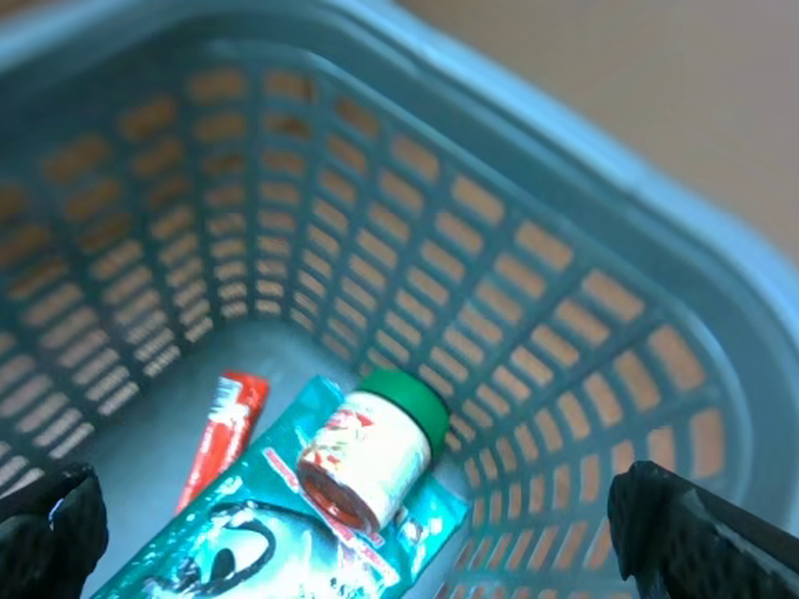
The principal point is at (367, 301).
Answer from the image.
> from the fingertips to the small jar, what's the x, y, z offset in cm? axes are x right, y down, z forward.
(0.5, 5.2, 21.9)
